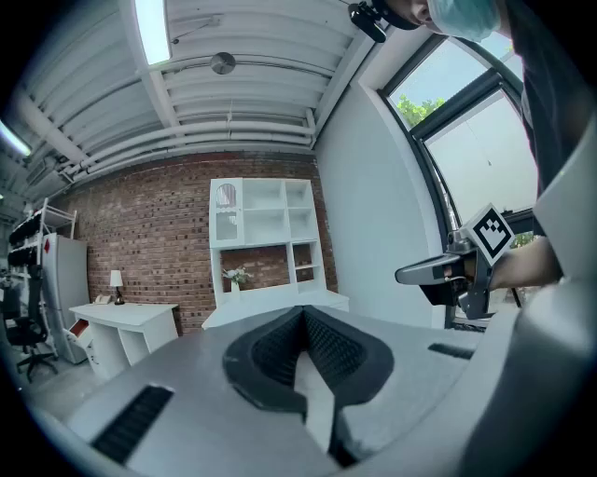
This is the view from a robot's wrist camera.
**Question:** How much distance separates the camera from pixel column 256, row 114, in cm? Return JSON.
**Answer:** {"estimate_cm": 146.0}

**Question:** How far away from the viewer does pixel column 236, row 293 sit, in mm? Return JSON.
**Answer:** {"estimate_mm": 1229}

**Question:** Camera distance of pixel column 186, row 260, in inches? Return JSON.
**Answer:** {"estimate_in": 49.9}

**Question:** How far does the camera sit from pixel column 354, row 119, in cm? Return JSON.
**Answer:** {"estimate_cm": 114.1}

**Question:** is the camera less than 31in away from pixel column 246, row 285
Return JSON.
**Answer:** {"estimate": false}

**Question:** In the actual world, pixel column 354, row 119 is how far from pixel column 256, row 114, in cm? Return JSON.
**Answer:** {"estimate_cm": 124.2}

